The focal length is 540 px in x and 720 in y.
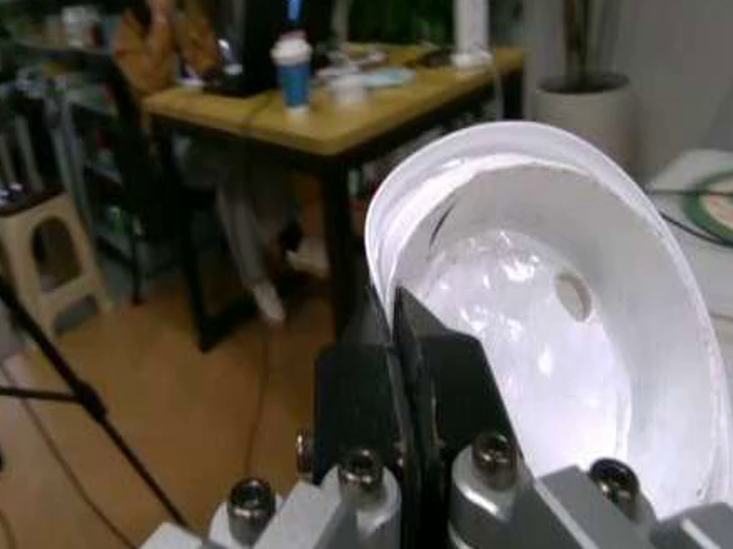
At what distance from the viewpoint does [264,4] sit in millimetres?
1474

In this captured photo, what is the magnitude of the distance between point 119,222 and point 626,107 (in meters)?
2.254

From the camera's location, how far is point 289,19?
5.112 ft

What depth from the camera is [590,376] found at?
0.550 feet

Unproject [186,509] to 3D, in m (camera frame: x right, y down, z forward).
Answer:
(-0.511, 0.500, 1.462)

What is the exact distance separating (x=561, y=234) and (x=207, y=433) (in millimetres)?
1663

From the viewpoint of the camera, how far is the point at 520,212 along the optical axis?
0.575ft

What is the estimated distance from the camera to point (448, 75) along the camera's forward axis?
58.62 inches

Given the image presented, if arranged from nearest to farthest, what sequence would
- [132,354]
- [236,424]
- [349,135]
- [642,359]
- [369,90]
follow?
[642,359]
[349,135]
[369,90]
[236,424]
[132,354]

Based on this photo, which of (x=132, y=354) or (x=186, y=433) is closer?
(x=186, y=433)

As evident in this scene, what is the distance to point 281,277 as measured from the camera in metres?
2.160

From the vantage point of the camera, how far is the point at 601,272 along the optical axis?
173 mm

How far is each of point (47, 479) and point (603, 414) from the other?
1.830 m

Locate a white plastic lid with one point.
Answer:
[560,307]

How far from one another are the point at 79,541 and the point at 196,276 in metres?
0.791

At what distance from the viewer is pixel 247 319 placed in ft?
7.091

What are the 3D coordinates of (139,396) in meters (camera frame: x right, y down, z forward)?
(-0.808, 0.325, 1.844)

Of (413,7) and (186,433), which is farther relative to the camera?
(413,7)
